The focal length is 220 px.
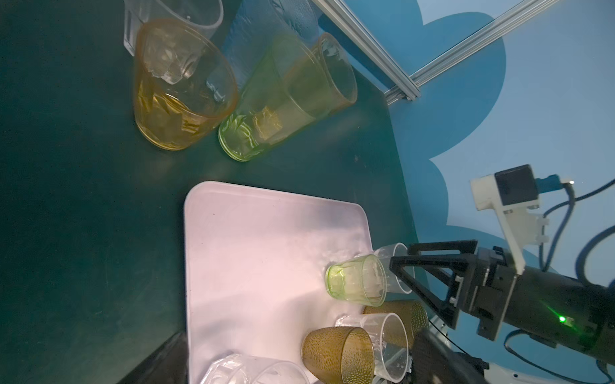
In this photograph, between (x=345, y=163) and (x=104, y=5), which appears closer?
(x=104, y=5)

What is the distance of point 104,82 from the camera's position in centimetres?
22.5

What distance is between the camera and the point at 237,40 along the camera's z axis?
26.2cm

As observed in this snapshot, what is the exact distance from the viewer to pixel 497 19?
67.1 centimetres

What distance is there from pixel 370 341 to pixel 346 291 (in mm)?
72

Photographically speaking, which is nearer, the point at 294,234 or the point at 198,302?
the point at 198,302

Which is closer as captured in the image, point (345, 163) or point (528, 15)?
point (345, 163)

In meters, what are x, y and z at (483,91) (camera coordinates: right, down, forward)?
(0.510, -0.270, 0.692)

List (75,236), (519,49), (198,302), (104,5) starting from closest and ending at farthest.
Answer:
1. (75,236)
2. (198,302)
3. (104,5)
4. (519,49)

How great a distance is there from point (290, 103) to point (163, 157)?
0.150 m

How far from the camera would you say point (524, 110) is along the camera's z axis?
632mm

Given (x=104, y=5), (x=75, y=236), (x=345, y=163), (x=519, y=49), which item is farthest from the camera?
(x=519, y=49)

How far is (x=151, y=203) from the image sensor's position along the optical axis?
0.222m

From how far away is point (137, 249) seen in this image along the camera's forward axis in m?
0.202

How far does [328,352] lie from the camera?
0.264 m

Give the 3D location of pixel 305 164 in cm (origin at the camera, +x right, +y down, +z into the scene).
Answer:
(-0.4, -4.4, 41.4)

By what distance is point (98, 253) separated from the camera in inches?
7.17

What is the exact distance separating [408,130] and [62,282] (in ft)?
2.903

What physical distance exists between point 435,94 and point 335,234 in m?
0.629

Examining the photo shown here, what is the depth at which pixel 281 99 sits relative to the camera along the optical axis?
215mm

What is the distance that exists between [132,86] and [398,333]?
0.468 meters

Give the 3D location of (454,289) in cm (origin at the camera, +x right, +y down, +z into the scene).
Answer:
(15.7, 9.8, 23.7)

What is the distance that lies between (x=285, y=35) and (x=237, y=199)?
0.178 meters
